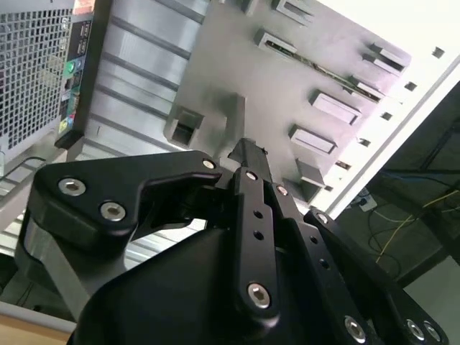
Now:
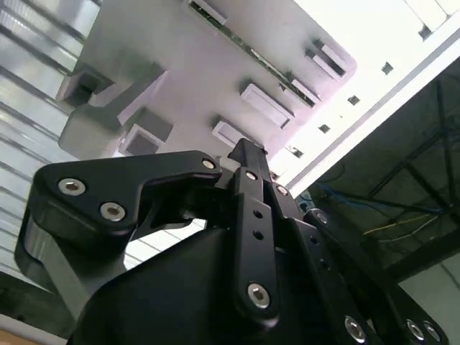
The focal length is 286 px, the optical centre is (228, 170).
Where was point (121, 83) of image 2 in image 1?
[208, 114]
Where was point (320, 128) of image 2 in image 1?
[382, 116]
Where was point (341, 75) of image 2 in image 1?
[399, 70]
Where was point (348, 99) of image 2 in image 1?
[405, 86]
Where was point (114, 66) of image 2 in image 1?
[203, 103]
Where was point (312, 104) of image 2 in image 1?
[377, 99]
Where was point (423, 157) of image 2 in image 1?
out of view
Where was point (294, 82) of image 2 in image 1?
[359, 85]
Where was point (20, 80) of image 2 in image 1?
[128, 129]
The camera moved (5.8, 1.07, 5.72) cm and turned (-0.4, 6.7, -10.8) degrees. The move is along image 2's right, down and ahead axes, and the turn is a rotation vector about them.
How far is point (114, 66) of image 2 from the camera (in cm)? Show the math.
In image 1: (203, 103)
Lens distortion: small
With the camera's turn undone = (203, 103) rotated by (0.4, -6.7, 10.8) degrees = (182, 93)
Parallax in x = 182 − 114 = 68 px
Pixels from centre = 182 − 228 = -46 px
Depth = (focal length × move right − pixels from centre × move ahead) ÷ parallax = (286 × 5.8 − (-46) × 5.72) ÷ 68 = (1658.8 − (-263.12)) ÷ 68 = 1921.92 ÷ 68 = 28.3 cm
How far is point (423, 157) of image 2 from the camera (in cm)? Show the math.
In image 1: out of view, so can't triangulate
Depth by eye ≈ 120.6 cm
